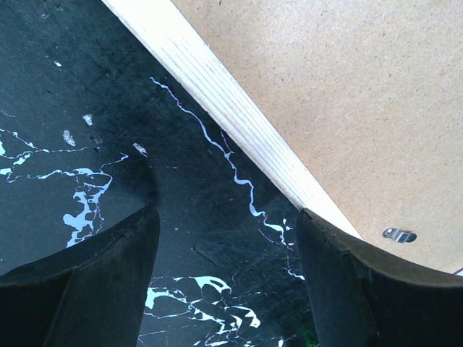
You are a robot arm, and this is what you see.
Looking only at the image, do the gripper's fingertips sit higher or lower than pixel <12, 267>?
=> In the image, the gripper's fingertips appear higher than pixel <12, 267>.
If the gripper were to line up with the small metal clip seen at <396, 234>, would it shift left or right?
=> For the small metal clip seen at <396, 234>, it's right.
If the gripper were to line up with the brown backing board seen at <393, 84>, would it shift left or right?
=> For the brown backing board seen at <393, 84>, it's right.
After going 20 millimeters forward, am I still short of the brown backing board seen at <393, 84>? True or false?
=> True.
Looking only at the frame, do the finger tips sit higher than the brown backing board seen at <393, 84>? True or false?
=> False.
